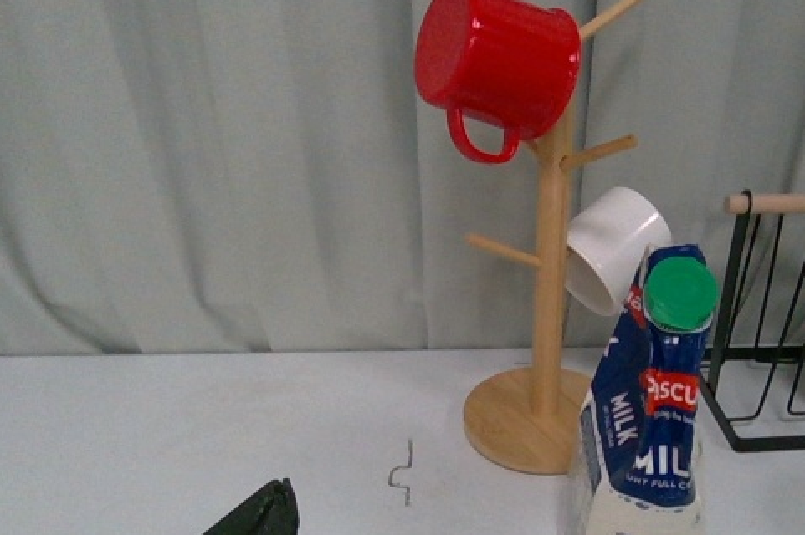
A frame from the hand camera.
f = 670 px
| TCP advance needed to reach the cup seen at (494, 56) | 29 centimeters. |
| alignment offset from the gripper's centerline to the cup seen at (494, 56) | Left by 1 centimeter, up by 3 centimeters. |
